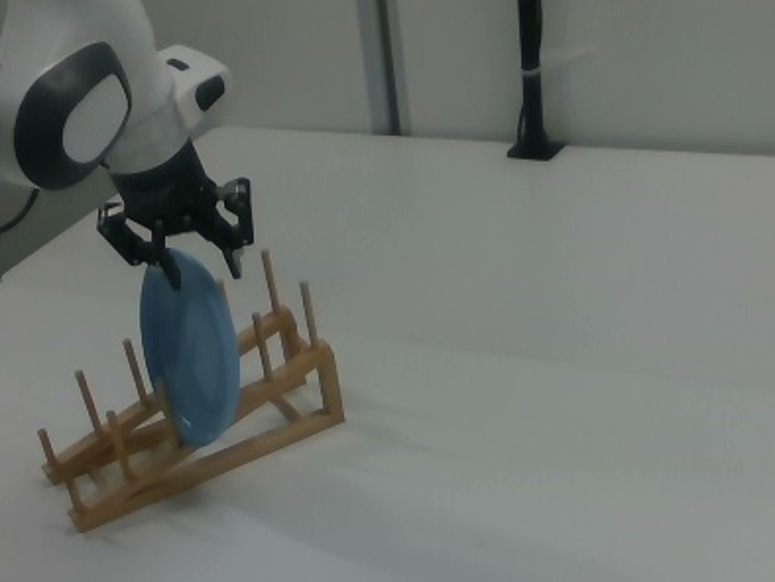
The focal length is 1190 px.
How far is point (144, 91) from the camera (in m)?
0.915
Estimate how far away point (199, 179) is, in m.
1.015
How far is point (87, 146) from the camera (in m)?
0.851
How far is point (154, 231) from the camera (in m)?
1.051
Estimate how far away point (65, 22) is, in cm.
83.2
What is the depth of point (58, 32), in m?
0.830
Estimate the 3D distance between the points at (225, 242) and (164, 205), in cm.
9.0
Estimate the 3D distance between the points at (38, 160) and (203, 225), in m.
0.235
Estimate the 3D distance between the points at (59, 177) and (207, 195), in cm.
19.9
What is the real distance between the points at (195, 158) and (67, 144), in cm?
18.6
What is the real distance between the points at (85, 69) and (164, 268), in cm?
28.7
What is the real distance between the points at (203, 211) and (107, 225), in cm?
8.7
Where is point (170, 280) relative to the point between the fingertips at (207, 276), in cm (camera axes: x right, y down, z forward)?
-3.3, 0.5, -1.5
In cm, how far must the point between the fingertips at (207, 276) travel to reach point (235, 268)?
3.7
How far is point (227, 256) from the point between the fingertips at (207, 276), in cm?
4.5
